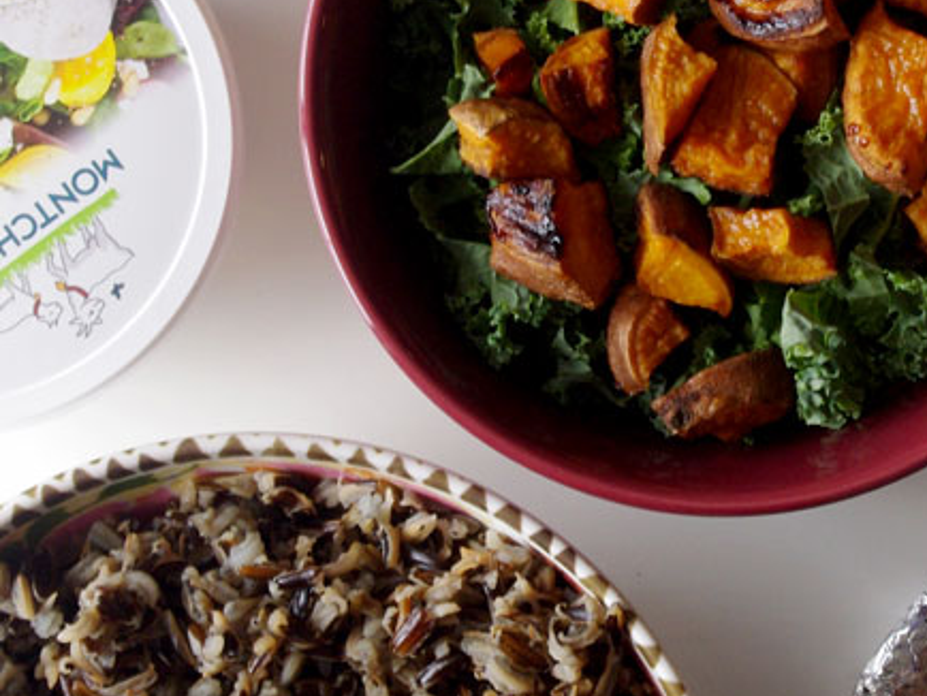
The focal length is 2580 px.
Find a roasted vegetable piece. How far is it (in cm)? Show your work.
Position in the image: (893, 101)
Endpoints: (881, 5), (896, 193)
Size in pixels = sqrt((896 - 881)^2 + (193 - 5)^2) = 189 px
Physical size ≈ 3.9 cm
Distance from the camera = focal length * physical size / size in pixels = 2580 * 3.9 / 189 = 53.2 cm
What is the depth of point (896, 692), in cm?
56.1
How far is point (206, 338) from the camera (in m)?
0.59
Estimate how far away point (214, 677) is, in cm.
54.7
